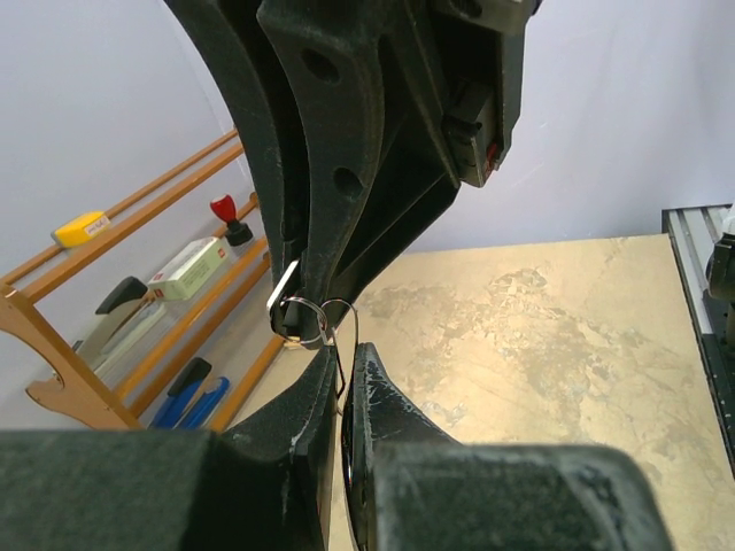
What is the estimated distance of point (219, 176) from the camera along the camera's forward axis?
2.787ft

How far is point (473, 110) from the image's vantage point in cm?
10.9

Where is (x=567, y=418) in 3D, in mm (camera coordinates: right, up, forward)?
(200, -142, 455)

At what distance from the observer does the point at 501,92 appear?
0.109m

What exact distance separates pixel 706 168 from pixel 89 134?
881 millimetres

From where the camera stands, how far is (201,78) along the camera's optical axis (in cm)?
81.6

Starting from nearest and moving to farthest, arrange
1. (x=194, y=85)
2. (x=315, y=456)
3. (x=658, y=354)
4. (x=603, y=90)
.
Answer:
(x=315, y=456)
(x=658, y=354)
(x=603, y=90)
(x=194, y=85)

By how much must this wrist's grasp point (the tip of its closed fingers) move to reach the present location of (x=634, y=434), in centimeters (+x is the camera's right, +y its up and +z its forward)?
(25.6, -12.2, 27.0)

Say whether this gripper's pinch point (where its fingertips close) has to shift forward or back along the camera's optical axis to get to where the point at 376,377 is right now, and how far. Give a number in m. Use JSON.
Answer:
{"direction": "back", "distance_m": 0.037}

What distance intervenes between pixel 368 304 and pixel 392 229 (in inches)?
22.68

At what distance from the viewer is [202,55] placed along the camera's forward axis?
0.098m

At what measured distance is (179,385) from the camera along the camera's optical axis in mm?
608

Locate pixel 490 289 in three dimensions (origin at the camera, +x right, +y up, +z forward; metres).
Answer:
(0.175, -0.016, 0.666)

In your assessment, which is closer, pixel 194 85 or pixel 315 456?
pixel 315 456

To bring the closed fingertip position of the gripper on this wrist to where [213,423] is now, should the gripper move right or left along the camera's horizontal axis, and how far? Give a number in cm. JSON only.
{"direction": "left", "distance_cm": 20.1}

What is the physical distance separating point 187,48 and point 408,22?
0.873 m

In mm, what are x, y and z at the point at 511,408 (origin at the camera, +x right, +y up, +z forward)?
(151, -141, 486)

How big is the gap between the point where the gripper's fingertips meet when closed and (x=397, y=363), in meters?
0.461

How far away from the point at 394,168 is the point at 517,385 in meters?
0.431

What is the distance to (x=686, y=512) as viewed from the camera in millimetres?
355

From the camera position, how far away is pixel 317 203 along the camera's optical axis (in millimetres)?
115

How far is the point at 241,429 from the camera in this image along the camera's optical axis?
7.8 centimetres

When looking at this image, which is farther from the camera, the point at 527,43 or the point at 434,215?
the point at 527,43

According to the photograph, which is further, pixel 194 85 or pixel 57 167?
pixel 194 85

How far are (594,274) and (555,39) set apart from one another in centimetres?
32.0

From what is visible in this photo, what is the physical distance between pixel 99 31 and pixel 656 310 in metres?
0.866

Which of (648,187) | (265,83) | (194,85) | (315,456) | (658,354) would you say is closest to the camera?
(315,456)
